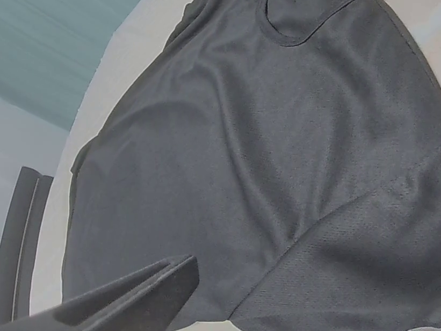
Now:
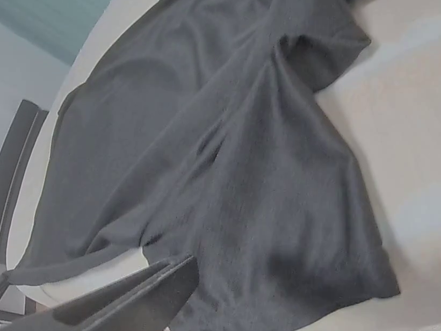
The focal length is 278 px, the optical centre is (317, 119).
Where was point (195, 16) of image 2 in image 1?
[206, 57]
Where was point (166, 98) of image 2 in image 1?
[195, 132]
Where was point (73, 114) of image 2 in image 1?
[90, 167]
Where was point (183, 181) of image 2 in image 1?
[231, 195]
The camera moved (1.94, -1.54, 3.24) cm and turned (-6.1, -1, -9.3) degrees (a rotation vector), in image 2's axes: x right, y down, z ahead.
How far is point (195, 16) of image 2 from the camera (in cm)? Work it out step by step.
Match in image 1: (206, 57)
Lens distortion: too large to triangulate
Depth by eye ≈ 26.5 cm
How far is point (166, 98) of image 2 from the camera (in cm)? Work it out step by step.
Match in image 1: (195, 132)
Lens distortion: too large to triangulate
Depth by eye ≈ 22.4 cm
